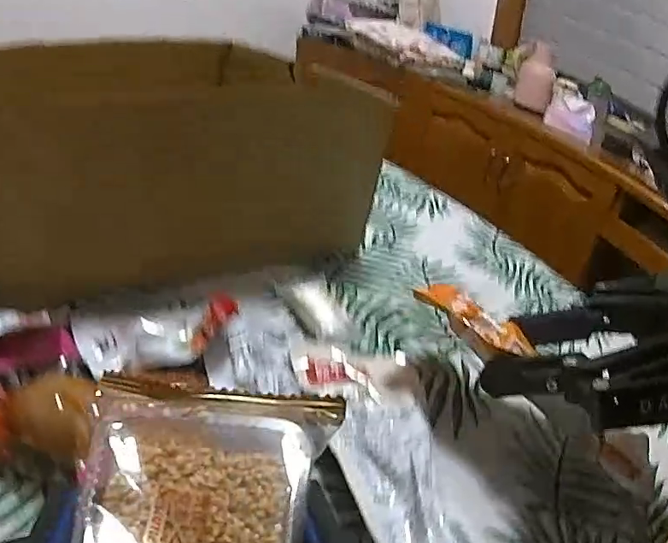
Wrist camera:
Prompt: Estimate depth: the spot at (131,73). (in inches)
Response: 17.6 inches

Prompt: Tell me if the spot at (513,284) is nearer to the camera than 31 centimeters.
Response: no

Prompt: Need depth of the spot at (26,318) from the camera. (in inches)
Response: 8.4 inches

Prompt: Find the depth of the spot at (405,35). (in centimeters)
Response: 192.0 centimeters

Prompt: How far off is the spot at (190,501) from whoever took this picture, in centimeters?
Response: 9.9 centimeters

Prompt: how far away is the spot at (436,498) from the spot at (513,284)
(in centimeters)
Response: 27.3 centimeters

